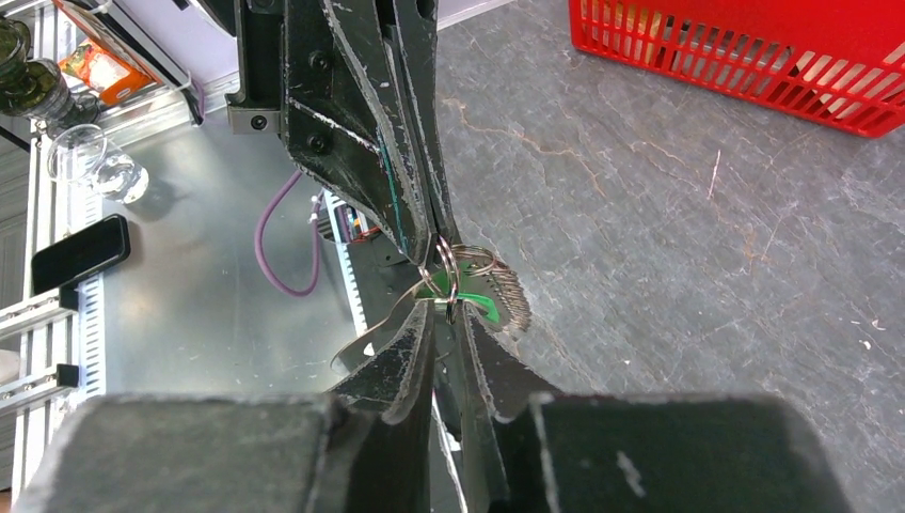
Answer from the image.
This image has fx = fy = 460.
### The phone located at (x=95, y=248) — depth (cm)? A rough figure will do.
~65 cm

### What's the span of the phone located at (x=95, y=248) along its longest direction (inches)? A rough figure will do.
~6 in

